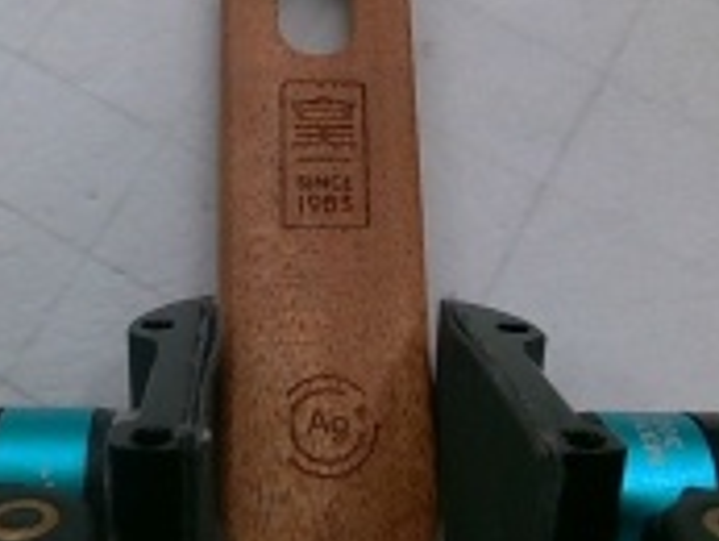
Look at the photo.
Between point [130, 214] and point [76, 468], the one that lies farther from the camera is point [130, 214].
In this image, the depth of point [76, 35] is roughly 12 cm.
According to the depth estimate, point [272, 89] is 12 cm from the camera.
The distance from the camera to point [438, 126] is 13 cm.
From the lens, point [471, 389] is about 9 cm away.
